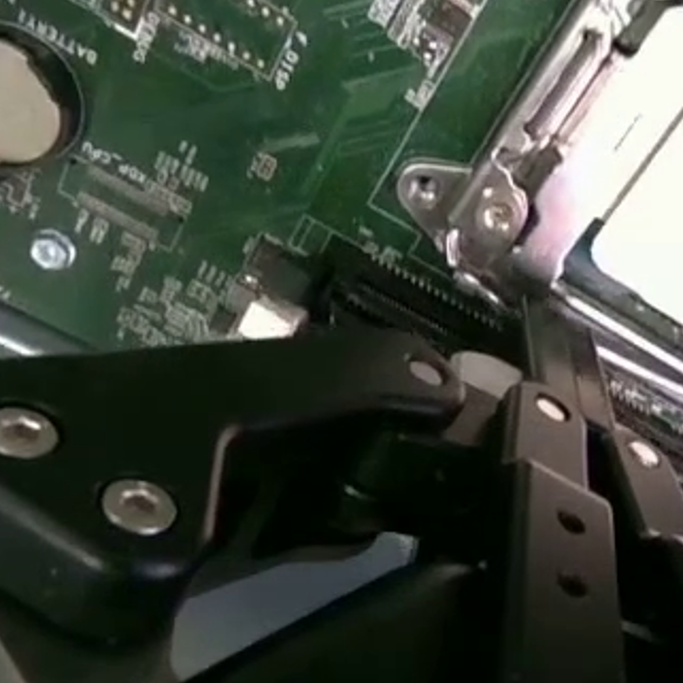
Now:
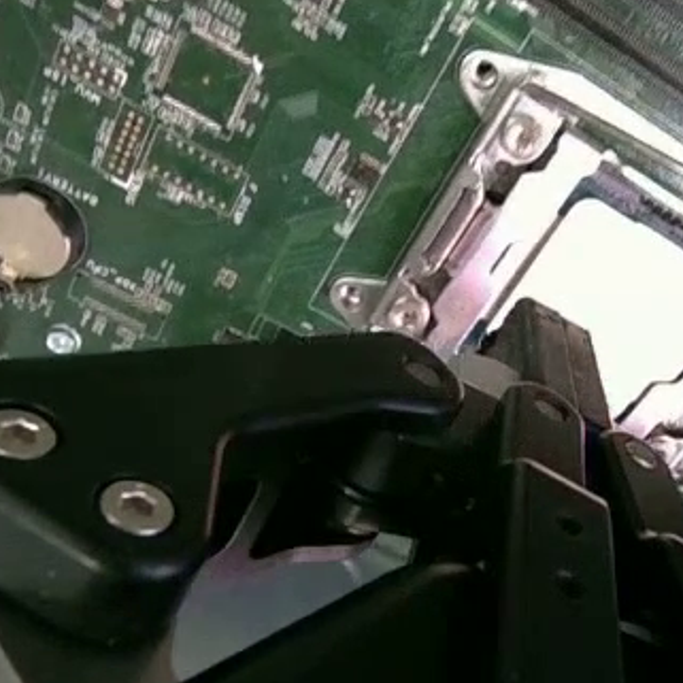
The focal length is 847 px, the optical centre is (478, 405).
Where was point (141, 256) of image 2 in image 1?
[153, 136]
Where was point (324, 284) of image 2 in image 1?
[390, 172]
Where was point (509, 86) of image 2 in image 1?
out of view
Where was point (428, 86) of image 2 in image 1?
out of view
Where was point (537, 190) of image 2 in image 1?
out of view
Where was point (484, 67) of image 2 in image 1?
out of view
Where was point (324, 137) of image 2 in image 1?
out of view
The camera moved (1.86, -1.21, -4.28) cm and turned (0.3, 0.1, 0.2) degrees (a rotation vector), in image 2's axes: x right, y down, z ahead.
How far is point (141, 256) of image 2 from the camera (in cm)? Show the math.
In image 1: (153, 136)
Lens distortion: small
Corrected for the turn = (153, 136) rotated by (-0.3, -0.1, -0.2) degrees = (151, 142)
Disparity in y = 142 - 256 = -114 px
Pixels from centre = 142 - 405 = -263 px
Depth = (focal length × move down - pixels from centre × move ahead) / disparity = (847 × (-1.21) - (-263) × (-4.28)) / (-114) = (-1024.87 - 1125.64) / (-114) = -2150.51 / (-114) = 18.9 cm
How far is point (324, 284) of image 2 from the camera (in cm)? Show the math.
In image 1: (390, 172)
Lens distortion: small
Corrected for the turn = (390, 172) rotated by (-0.3, -0.1, -0.2) degrees = (388, 177)
Disparity in y = 177 - 284 = -107 px
Pixels from centre = 177 - 405 = -228 px
Depth = (focal length × move down - pixels from centre × move ahead) / disparity = (847 × (-1.21) - (-228) × (-4.28)) / (-107) = (-1024.87 - 975.84) / (-107) = -2000.71 / (-107) = 18.7 cm
